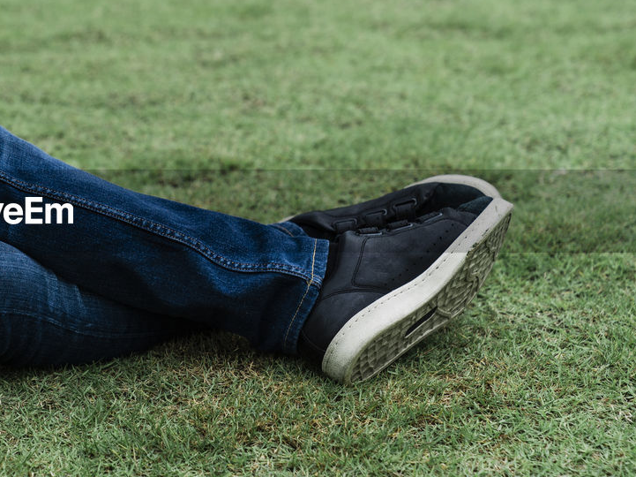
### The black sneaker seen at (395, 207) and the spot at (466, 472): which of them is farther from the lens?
The black sneaker seen at (395, 207).

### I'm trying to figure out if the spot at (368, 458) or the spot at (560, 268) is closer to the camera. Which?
The spot at (368, 458).

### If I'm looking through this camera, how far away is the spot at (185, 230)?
About 1.53 m.

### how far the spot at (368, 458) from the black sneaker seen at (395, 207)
About 0.34 m.

